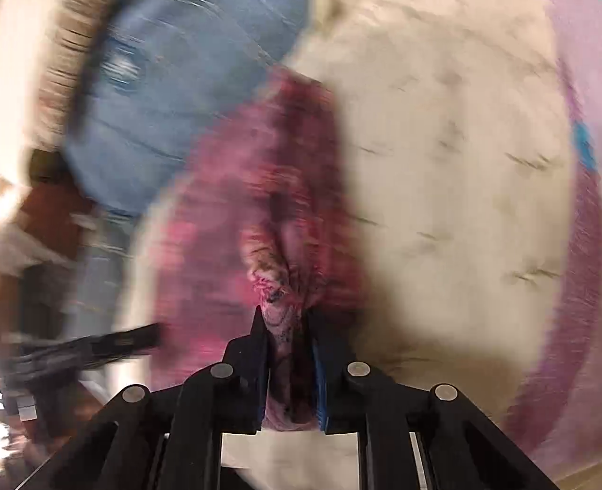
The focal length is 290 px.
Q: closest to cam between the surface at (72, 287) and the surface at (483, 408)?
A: The surface at (483, 408)
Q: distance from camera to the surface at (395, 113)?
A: ~17 cm
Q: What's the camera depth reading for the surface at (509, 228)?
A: ~10 cm
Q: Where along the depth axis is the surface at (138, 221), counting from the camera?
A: ~73 cm
